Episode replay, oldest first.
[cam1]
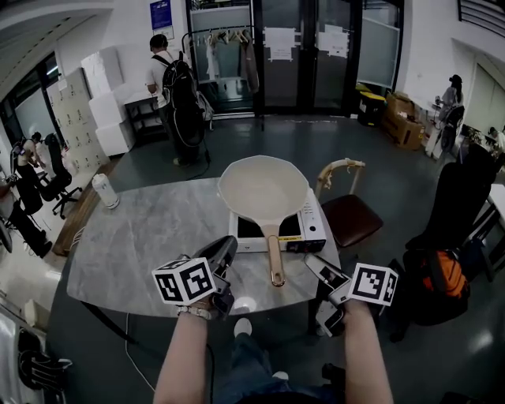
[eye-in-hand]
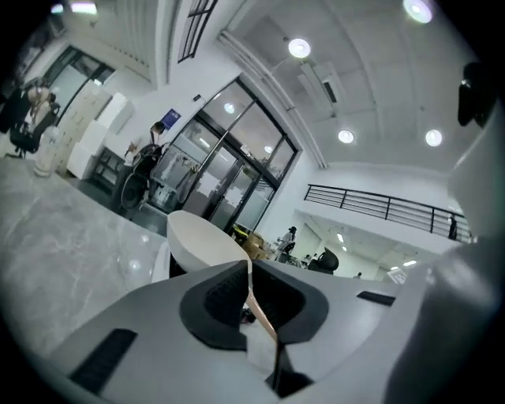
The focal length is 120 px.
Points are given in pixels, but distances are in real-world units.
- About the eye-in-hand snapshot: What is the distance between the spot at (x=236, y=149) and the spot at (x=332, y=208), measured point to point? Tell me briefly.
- Around 3.46 m, point to point.
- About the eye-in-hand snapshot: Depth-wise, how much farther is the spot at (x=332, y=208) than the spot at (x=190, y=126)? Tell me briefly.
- By about 1.11 m.
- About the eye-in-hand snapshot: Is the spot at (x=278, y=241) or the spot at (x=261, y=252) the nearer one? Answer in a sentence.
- The spot at (x=261, y=252) is closer.
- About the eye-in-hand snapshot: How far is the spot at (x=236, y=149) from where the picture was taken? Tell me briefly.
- 3.01 m from the camera.
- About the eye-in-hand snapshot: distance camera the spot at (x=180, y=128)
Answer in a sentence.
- I'd say 2.02 m.
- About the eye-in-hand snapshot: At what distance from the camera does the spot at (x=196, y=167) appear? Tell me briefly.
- 2.33 m or so.
